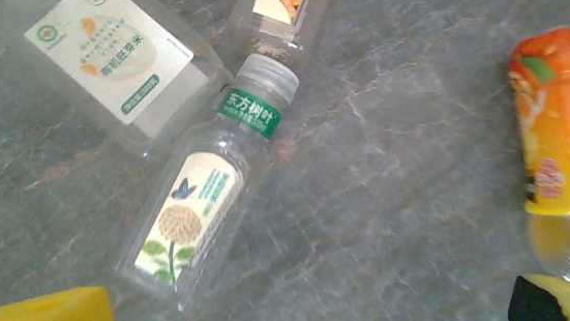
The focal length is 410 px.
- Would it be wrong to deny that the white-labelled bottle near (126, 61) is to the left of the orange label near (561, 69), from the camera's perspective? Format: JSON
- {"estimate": "yes"}
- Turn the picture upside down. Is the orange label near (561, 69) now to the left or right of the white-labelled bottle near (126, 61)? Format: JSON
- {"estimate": "left"}
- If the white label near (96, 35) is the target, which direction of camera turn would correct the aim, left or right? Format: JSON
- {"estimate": "left"}
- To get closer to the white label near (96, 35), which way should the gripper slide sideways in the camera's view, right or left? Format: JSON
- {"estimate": "left"}
